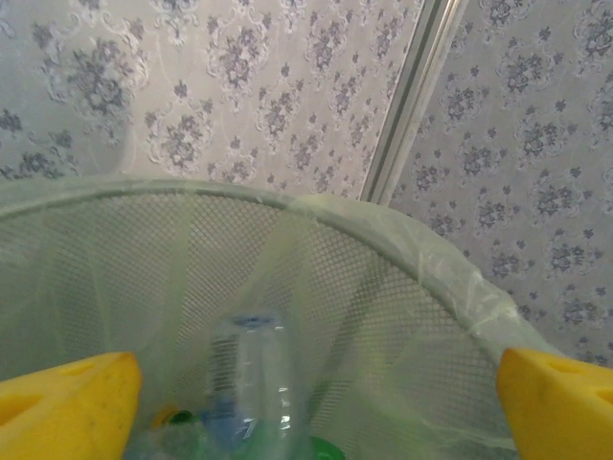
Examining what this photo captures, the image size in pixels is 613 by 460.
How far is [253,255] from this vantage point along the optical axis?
21.7 cm

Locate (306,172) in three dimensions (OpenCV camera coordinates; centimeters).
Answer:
(-0.7, -7.8, 50.2)

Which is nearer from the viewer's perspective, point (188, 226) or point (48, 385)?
point (48, 385)

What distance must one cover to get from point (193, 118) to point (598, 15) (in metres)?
0.44

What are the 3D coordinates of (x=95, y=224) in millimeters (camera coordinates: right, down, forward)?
(-107, -3, 185)

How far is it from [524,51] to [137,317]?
511mm

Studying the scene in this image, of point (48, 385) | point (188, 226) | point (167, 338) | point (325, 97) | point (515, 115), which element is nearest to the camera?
point (48, 385)

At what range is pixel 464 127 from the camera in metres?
0.55

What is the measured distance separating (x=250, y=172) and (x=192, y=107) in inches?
4.50

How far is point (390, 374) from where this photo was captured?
19.9 cm

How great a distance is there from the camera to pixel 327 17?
36.8cm

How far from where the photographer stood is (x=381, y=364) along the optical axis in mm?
205

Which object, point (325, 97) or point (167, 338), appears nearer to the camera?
point (167, 338)

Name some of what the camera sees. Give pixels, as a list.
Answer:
- clear bottle [251, 379]

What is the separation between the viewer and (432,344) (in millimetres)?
170

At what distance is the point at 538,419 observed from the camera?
77 millimetres

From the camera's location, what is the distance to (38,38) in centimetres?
20.9

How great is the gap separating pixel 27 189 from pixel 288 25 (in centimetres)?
26.2
